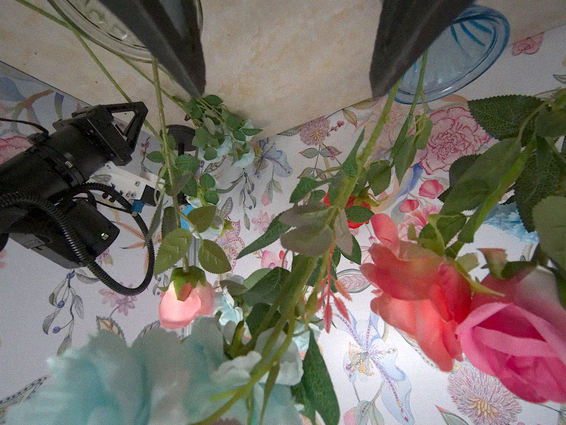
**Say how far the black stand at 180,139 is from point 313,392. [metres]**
About 0.697 metres

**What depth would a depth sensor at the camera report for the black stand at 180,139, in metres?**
About 0.682 metres

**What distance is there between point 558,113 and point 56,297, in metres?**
About 0.787 metres

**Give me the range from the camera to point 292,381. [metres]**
About 0.118 metres

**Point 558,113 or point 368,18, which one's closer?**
Point 558,113

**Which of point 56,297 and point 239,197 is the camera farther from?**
Point 239,197

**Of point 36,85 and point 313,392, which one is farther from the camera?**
Point 36,85

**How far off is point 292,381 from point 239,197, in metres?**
About 0.675 metres

